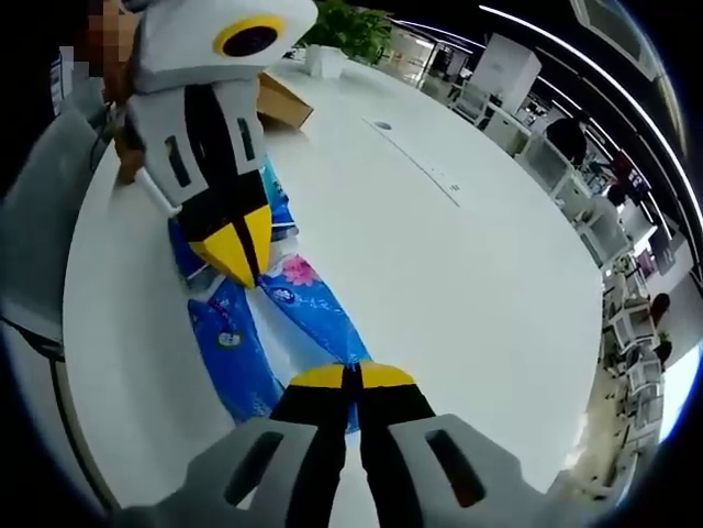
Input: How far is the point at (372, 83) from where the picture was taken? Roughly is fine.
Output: 28 in.
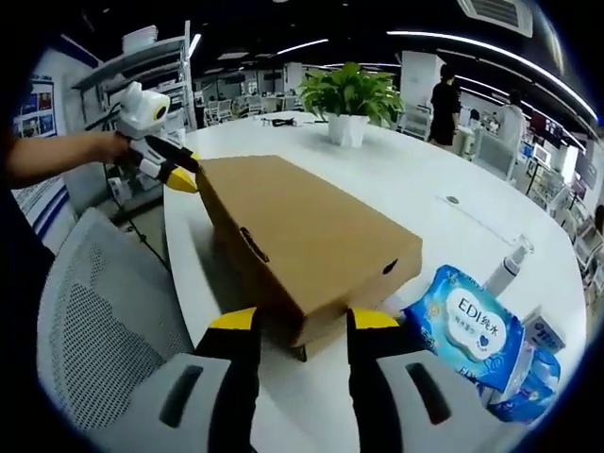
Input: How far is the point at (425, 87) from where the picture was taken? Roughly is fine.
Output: 140 in.
